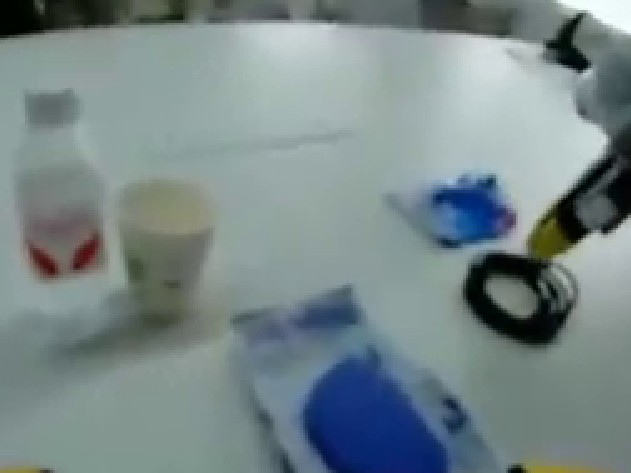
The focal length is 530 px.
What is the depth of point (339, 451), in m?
0.295
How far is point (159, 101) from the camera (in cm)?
70.3
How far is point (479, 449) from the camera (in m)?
0.314
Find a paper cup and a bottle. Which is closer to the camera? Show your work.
Paper cup: pixel (161, 213), depth ≈ 34.6 cm
Bottle: pixel (61, 193), depth ≈ 27.9 cm
Comparison: 27.9 < 34.6
Answer: bottle
